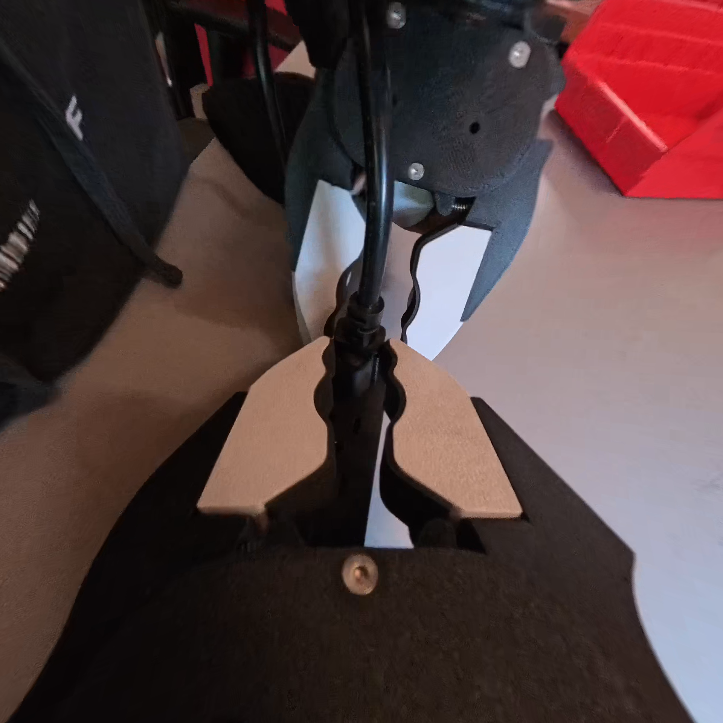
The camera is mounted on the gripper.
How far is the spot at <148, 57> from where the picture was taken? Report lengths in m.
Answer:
0.18
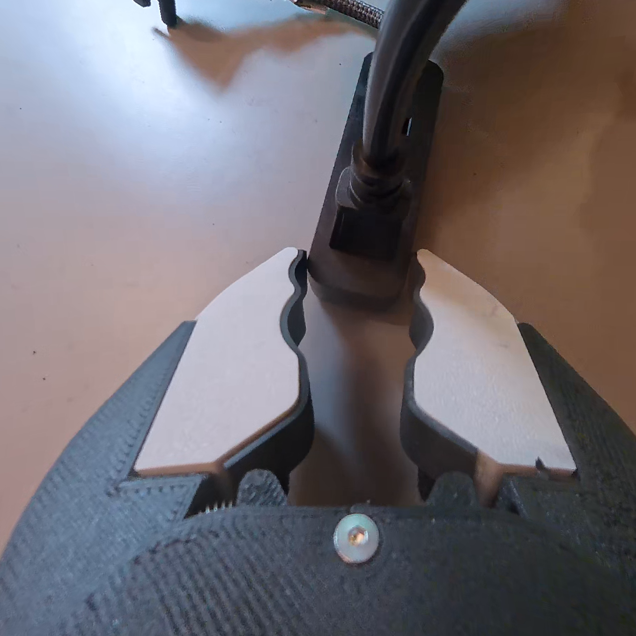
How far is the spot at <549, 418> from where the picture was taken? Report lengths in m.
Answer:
0.07
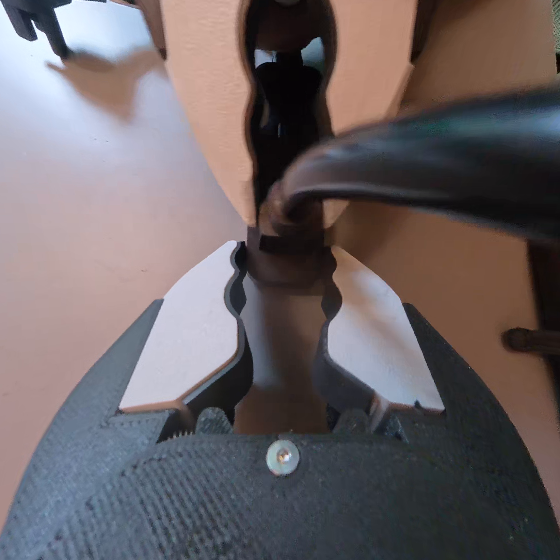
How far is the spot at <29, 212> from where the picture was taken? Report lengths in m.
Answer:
0.15
